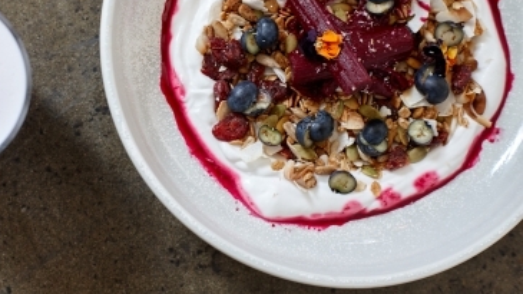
The white yogurt near (201, 88) and the red rhubarb piece near (363, 48) are 3.0 in apart.
The picture puts the red berry sauce near (178, 88) at a depth of 20.3 in.
Relative to the camera, the point at (45, 139) sits at a depth of 21.2 in.
